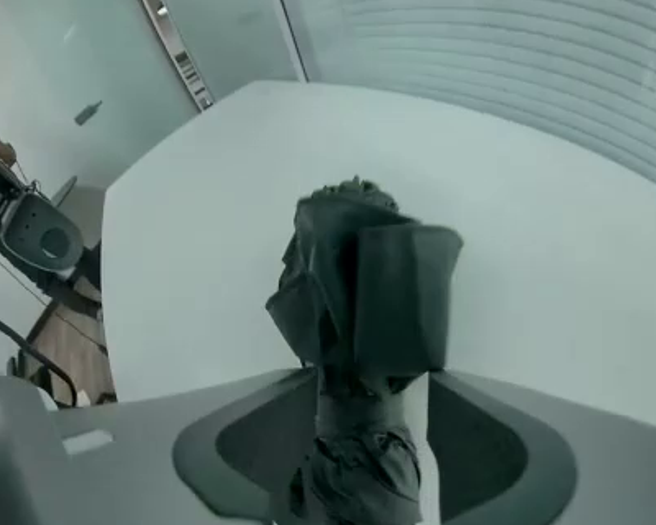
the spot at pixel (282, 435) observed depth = 9.5 cm
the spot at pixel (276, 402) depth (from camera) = 8.7 cm
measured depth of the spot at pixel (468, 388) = 7.8 cm
